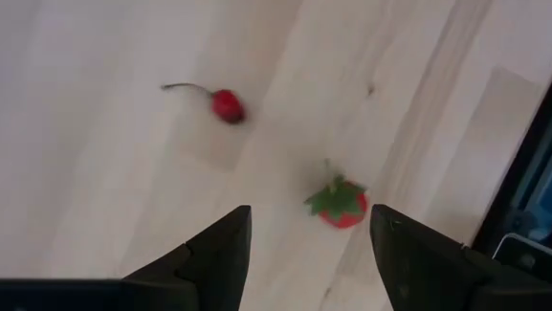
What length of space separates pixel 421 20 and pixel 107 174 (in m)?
0.239

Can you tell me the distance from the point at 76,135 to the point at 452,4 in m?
0.271

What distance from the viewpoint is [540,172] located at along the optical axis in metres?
0.236

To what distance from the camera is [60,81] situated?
195 millimetres

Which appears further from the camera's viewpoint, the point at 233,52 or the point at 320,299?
the point at 320,299

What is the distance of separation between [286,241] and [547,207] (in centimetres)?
20.2

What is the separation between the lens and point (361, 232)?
0.312ft

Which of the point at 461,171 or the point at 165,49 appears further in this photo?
the point at 461,171

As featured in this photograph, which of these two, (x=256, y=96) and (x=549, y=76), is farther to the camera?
(x=549, y=76)

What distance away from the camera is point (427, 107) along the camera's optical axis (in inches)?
8.86

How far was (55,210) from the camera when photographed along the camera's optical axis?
20.3 centimetres

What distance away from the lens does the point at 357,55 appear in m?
0.215

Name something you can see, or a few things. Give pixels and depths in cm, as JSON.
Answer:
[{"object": "strawberry", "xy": [339, 205], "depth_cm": 21.3}, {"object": "cherry-like fruit", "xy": [226, 104], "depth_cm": 19.7}]

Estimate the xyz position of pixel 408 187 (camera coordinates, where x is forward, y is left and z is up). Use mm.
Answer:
(230, -99, -24)

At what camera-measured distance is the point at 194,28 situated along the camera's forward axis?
201mm

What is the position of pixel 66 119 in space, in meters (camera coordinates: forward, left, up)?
(0.198, 0.135, 0.023)

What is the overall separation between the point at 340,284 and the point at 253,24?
0.646 feet

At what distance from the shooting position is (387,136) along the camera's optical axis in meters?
0.224
